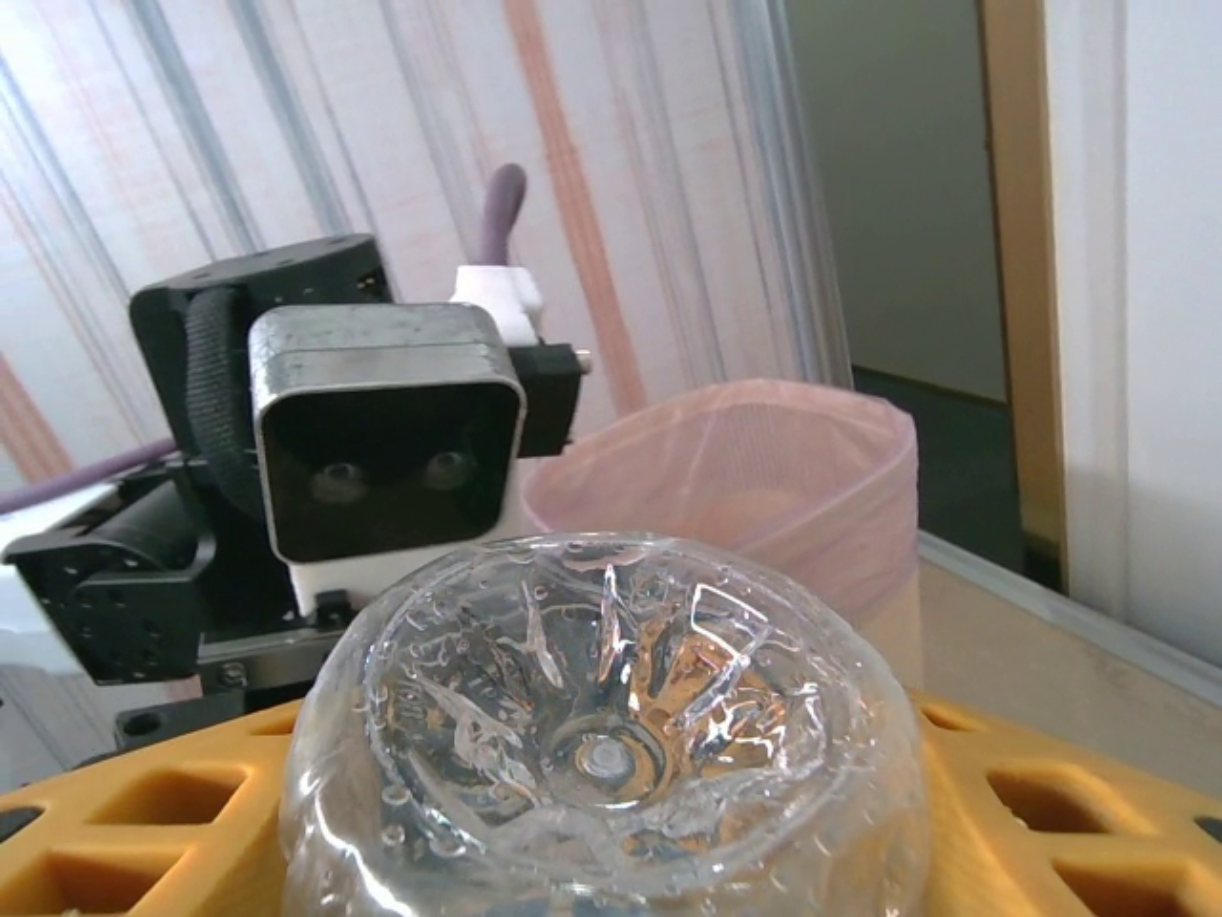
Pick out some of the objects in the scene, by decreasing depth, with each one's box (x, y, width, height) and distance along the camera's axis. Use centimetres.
striped curtain: [0, 0, 848, 489], 79.0 cm
pink trash bin: [523, 380, 397, 306], 59.6 cm

